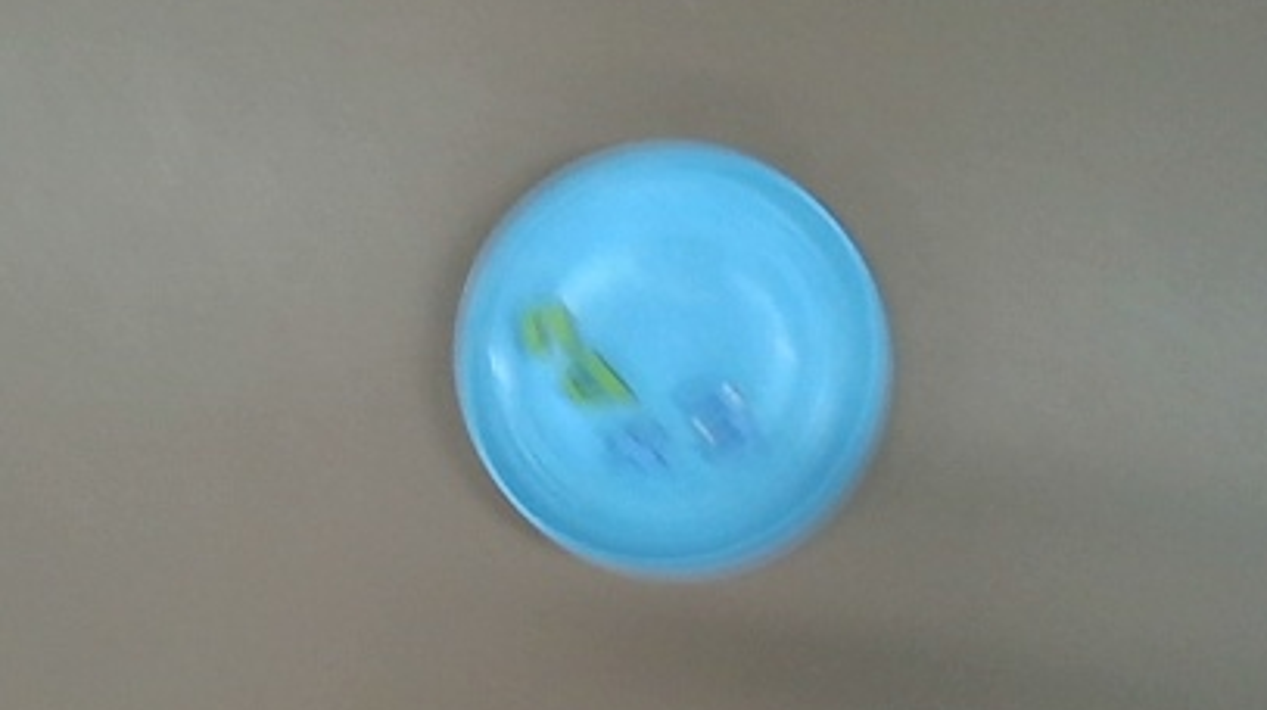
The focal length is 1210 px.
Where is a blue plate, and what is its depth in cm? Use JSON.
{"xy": [673, 362], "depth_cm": 58.8}
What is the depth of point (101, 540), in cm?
60.4
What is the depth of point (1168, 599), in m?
0.60
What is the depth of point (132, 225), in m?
0.58
